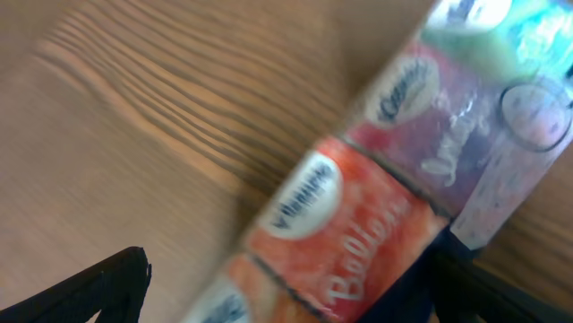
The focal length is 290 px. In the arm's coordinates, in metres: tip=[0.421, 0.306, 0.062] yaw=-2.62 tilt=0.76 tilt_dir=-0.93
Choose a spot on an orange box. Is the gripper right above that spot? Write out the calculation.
Orange box: at (345, 230)
Going straight down, the gripper lands at: (288, 264)
Gap right in the picture ~ 0.020 m
Gap up in the picture ~ 0.011 m
Picture right, in the arm's axes = (cos(yaw), sin(yaw)) = (cos(-2.62), sin(-2.62)) = (-0.867, -0.498)
Picture up, in the arm's axes = (-sin(yaw), cos(yaw)) = (0.498, -0.867)
Move = gap right * picture right + gap up * picture up = 0.020 * (-0.867, -0.498) + 0.011 * (0.498, -0.867) = (-0.012, -0.019) m
Goal = tip + move = (0.421, 0.306) + (-0.012, -0.019) = (0.409, 0.287) m
Length of the move = sqrt((-0.012)**2 + (-0.019)**2) = 0.022 m
Lined up (within 0.02 m)? 0.022 >= 0.02, so no
